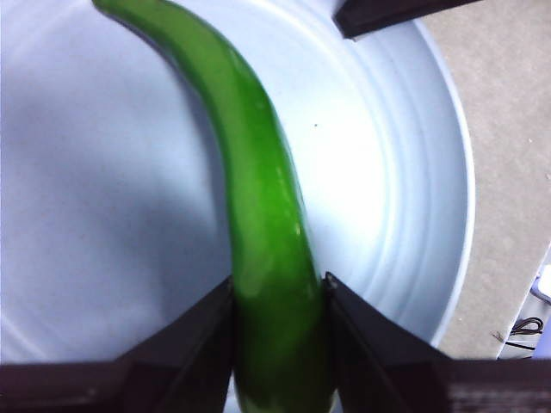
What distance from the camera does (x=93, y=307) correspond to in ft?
0.558

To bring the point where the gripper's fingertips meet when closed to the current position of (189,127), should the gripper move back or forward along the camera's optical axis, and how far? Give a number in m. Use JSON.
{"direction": "forward", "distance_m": 0.055}

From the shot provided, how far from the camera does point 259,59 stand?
0.680 feet

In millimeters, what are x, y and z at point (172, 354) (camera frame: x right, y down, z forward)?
(-23, 31, 81)

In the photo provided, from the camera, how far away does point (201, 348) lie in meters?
0.088

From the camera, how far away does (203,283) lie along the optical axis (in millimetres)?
184

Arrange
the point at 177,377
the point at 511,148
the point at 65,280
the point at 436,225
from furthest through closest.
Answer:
1. the point at 511,148
2. the point at 436,225
3. the point at 65,280
4. the point at 177,377

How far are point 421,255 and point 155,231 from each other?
0.479 ft

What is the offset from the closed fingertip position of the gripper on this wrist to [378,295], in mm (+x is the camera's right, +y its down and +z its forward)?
(53, 22, 81)

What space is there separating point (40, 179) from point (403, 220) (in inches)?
7.08

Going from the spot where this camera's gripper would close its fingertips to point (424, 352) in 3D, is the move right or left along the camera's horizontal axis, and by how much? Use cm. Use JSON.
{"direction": "right", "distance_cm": 3.0}

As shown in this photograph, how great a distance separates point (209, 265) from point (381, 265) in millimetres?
94

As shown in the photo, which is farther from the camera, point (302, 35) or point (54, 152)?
point (302, 35)

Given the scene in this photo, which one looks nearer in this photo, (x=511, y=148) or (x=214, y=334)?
(x=214, y=334)

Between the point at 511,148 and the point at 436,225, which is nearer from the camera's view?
the point at 436,225

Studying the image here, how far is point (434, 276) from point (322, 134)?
4.18 inches

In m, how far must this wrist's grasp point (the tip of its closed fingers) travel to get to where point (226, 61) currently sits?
0.084

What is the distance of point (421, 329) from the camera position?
224 mm

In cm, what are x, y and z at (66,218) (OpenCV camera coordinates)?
(-9.3, 0.5, 17.0)

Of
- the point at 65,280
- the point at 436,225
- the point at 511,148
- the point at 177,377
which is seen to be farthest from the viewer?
the point at 511,148

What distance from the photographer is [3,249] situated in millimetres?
162

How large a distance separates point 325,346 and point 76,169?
132 millimetres

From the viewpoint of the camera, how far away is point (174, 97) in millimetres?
186

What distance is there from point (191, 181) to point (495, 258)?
0.705 feet

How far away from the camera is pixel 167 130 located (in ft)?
0.608

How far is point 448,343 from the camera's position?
255mm

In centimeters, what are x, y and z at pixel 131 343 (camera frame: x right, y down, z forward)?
(-6.6, 6.0, 17.3)
